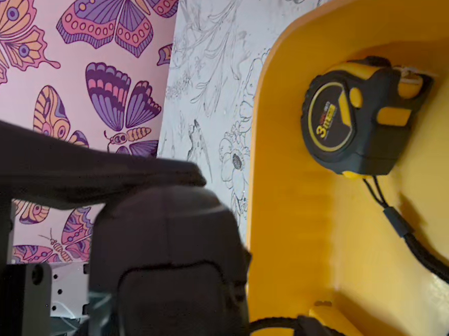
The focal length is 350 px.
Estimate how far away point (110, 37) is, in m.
0.680
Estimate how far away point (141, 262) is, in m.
0.078
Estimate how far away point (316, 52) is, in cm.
20.9
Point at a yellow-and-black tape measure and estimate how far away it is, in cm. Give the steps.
Pixel: (354, 118)
Edge pixels: (307, 91), (410, 136)
Apparent span = sqrt((410 - 307)^2 + (136 - 91)^2) = 112 px
Physical span ≈ 6.2 cm
Distance from the camera = focal length * physical span / apparent span = 350 * 6.2 / 112 = 19.4 cm
